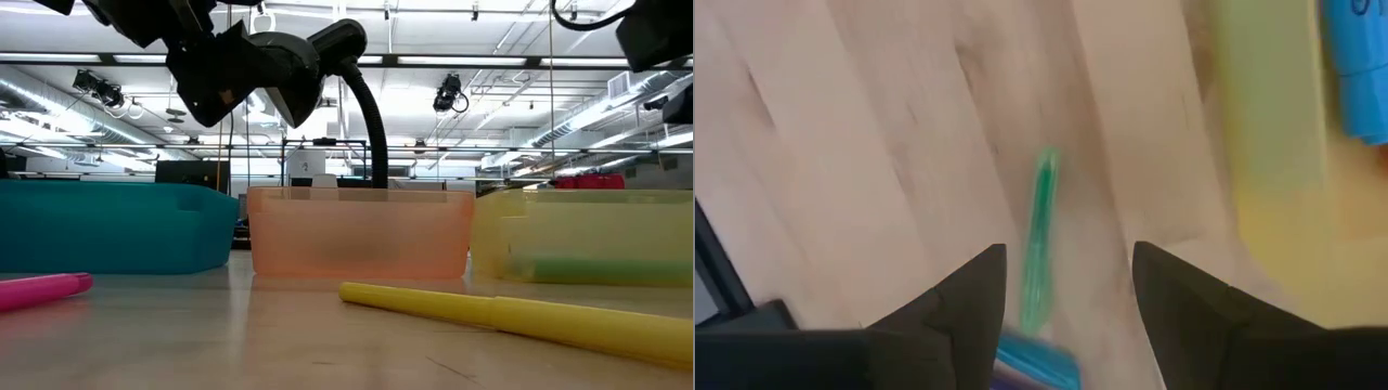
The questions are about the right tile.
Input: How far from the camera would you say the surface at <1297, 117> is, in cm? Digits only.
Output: 14.6
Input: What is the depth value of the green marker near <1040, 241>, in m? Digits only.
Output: 0.167
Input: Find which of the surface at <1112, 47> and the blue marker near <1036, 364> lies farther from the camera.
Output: blue marker near <1036, 364>
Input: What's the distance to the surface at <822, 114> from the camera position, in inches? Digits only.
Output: 6.3
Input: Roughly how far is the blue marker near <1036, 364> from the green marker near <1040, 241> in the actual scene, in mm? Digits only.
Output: 68
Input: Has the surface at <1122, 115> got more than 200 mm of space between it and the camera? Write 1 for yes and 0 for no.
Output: 0
